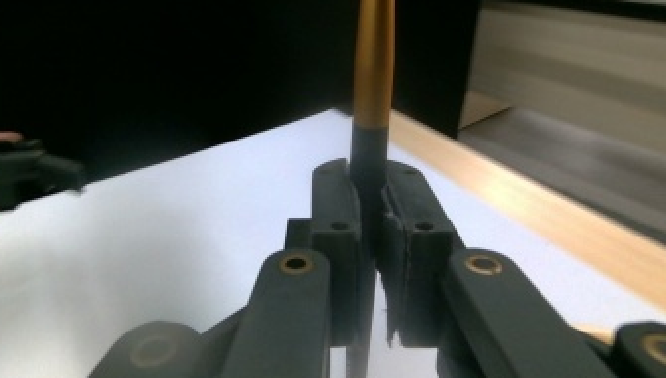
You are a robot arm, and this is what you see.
point <580, 313> observed depth (centimetres) = 34
depth reading for point <510, 97> (centimetres) = 166
depth of point <180, 189> (centimetres) = 52
point <224, 109> depth from viewpoint (centimetres) = 87
proximity winner point <528, 103> vs point <273, 84> = point <273, 84>
straight-line distance point <273, 84> to point <224, 109> (centimetres) = 12
point <204, 111> depth estimate (centimetres) = 85
